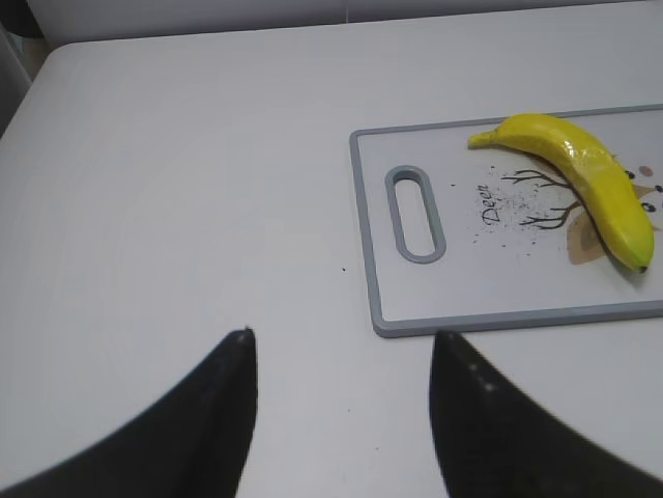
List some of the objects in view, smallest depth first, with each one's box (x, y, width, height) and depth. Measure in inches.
1. white cutting board: [350, 106, 313, 231]; 15.9 in
2. yellow banana: [468, 114, 187, 158]; 16.0 in

